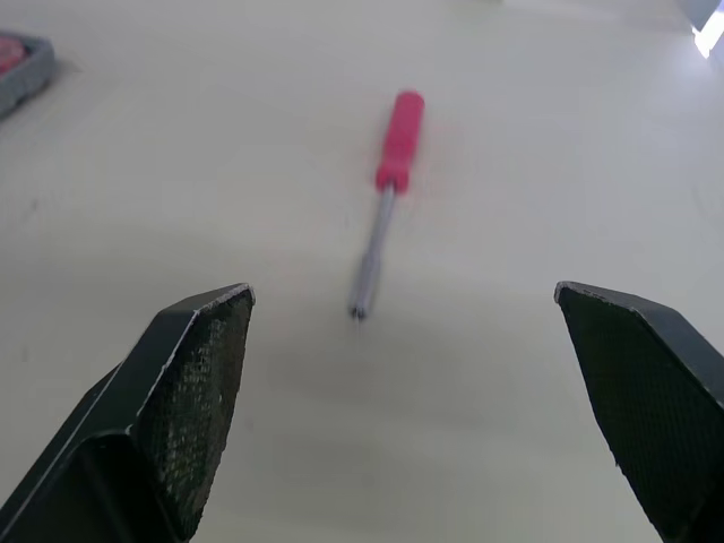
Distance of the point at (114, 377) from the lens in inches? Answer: Approx. 2.4 in
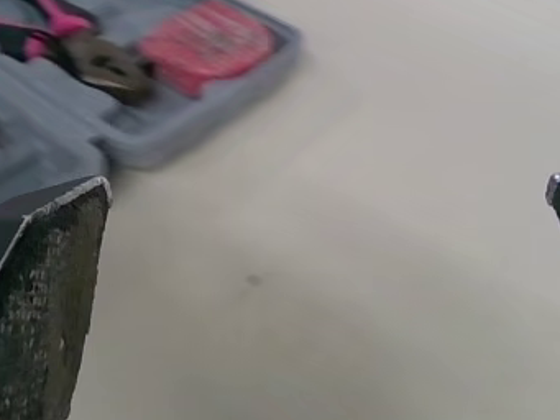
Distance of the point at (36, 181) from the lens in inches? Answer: Approx. 9.8 in
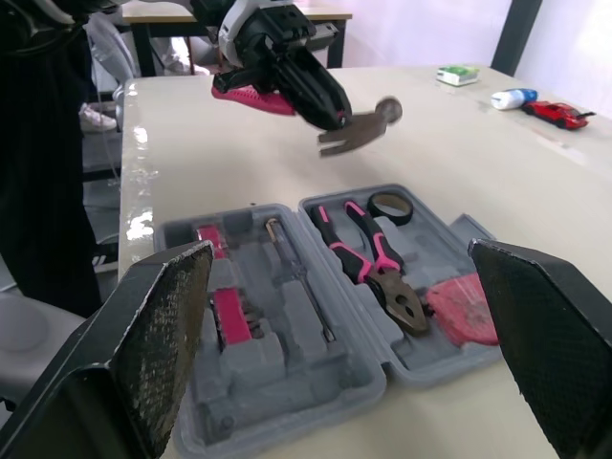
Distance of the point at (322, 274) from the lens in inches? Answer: Approx. 11.1 in
